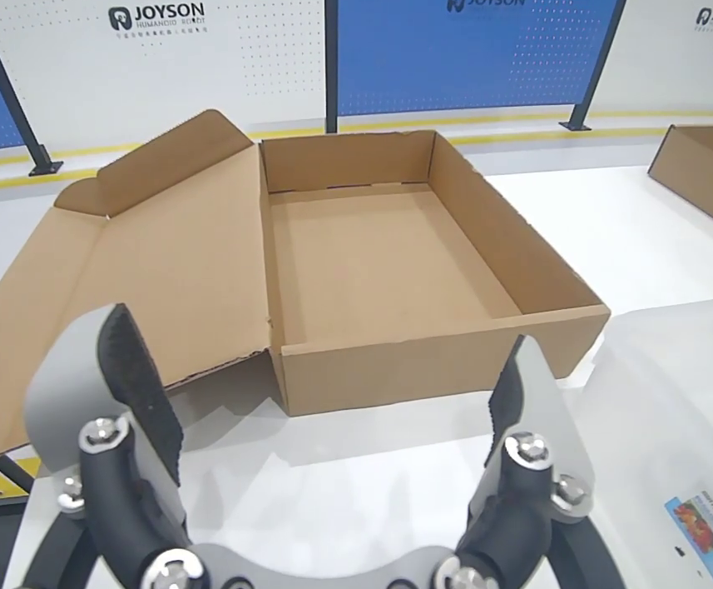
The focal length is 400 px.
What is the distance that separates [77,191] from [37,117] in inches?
56.85

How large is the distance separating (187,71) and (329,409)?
170.6 centimetres

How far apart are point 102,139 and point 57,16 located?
0.439 metres

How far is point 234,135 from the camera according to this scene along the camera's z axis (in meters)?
0.416

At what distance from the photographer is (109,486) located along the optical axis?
68 mm

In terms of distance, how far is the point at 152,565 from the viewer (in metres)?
0.056

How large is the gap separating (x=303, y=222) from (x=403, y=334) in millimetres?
254

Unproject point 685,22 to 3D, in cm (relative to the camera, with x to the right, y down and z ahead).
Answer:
(170.7, -140.0, 219.7)

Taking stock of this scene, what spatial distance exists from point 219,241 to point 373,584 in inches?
11.55

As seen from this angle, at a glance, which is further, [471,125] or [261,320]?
[471,125]

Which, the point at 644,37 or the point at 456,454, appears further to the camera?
the point at 644,37

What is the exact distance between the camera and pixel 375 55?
174.6 cm

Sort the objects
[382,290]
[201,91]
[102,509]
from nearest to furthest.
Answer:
1. [102,509]
2. [382,290]
3. [201,91]

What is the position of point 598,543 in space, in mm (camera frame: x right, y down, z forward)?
(49, 50, 82)

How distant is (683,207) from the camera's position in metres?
0.522

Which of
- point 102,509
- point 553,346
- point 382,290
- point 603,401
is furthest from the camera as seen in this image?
point 382,290

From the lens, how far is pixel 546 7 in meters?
1.890

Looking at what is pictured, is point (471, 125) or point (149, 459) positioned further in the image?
point (471, 125)

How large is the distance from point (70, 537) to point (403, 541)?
185mm

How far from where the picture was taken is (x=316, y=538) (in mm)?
208

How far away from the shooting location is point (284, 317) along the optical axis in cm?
34.1

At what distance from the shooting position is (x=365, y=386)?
25.5 cm

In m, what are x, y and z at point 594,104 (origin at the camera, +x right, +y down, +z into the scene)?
(1.364, -1.089, 2.499)
